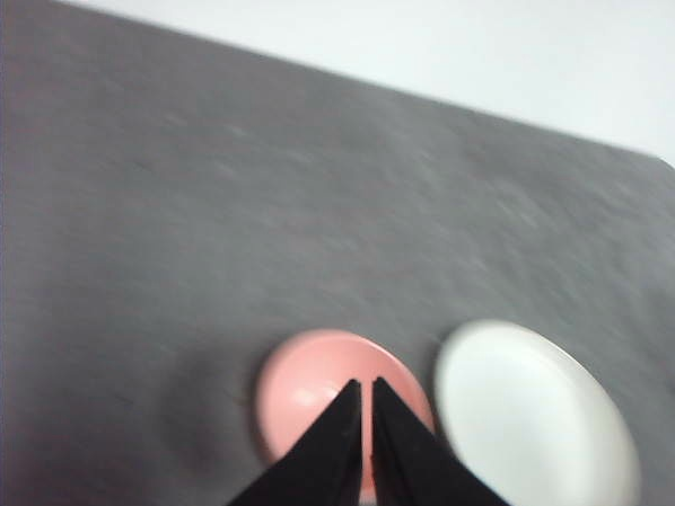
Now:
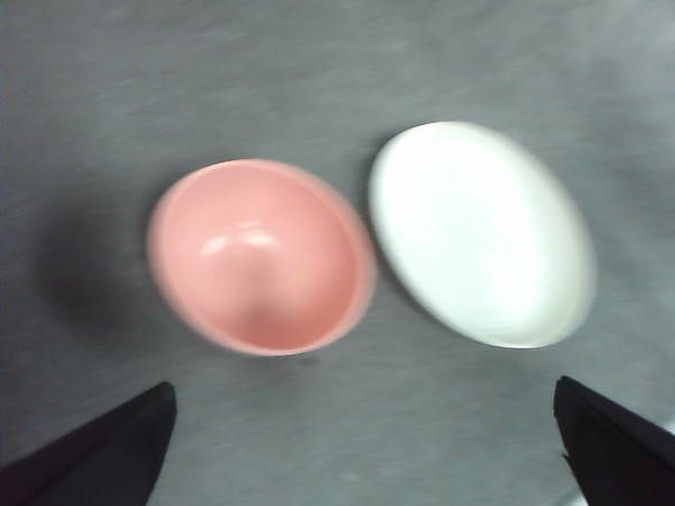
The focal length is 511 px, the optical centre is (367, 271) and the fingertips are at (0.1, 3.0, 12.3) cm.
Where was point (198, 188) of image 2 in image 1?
[306, 352]
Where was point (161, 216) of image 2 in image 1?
[274, 373]
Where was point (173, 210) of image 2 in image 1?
[283, 369]
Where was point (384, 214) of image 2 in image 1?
[446, 397]
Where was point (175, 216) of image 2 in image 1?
[284, 374]
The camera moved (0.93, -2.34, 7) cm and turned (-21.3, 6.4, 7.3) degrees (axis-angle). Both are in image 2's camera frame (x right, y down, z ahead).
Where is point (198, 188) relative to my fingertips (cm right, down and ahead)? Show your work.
Same point in image 1: (306, 352)
Lens distortion: small
Without the rotation = (306, 352) rotated by (21.3, -6.4, -7.3) degrees = (245, 171)
Shift in x = 245 − 198 = 47 px
Pixels from centre = 245 − 367 = -122 px
Depth = (focal length × move right − pixels from centre × move ahead) ÷ shift = (511 × 0.93 − (-122) × 7) ÷ 47 = (475.23 − (-854)) ÷ 47 = 1329.23 ÷ 47 = 28.3 cm
Right of the camera = (x − centre x) × depth ÷ focal length = (198 − 367) × 28.3 ÷ 511 = -9.4 cm
Down from the camera = (y − centre y) × depth ÷ focal length = (188 − 271) × 28.3 ÷ 511 = -4.6 cm
Offset = (right, down, depth) − fingertips = (-9.4, -4.6, 28.3) − (0.1, 3.0, 12.3) = (-9.5, -7.6, 16.0) cm
Between the fingers? no
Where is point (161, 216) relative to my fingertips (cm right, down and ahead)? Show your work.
Same point in image 1: (274, 373)
Lens distortion: small
Without the rotation = (274, 373) rotated by (21.3, -6.4, -7.3) degrees = (216, 196)
Shift in x = 216 − 161 = 55 px
Pixels from centre = 216 − 367 = -151 px
Depth = (focal length × move right − pixels from centre × move ahead) ÷ shift = (511 × 0.93 − (-151) × 7) ÷ 55 = (475.23 − (-1057)) ÷ 55 = 1532.23 ÷ 55 = 27.9 cm
Right of the camera = (x − centre x) × depth ÷ focal length = (161 − 367) × 27.9 ÷ 511 = -11.2 cm
Down from the camera = (y − centre y) × depth ÷ focal length = (216 − 271) × 27.9 ÷ 511 = -3.0 cm
Offset = (right, down, depth) − fingertips = (-11.2, -3.0, 27.9) − (0.1, 3.0, 12.3) = (-11.3, -6.0, 15.6) cm
Between the fingers? no
